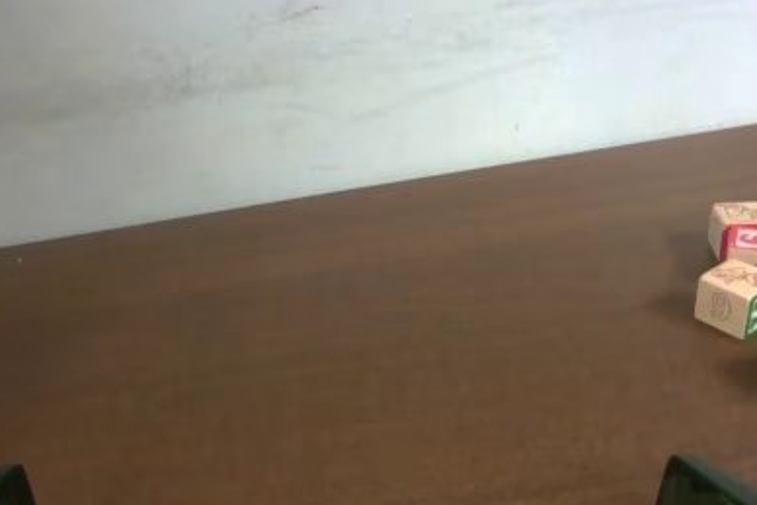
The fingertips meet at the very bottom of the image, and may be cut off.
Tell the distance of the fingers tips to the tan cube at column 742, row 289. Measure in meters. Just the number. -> 0.334
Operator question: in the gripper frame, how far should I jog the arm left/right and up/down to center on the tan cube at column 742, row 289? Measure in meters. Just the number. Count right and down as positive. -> [0.216, 0.090]
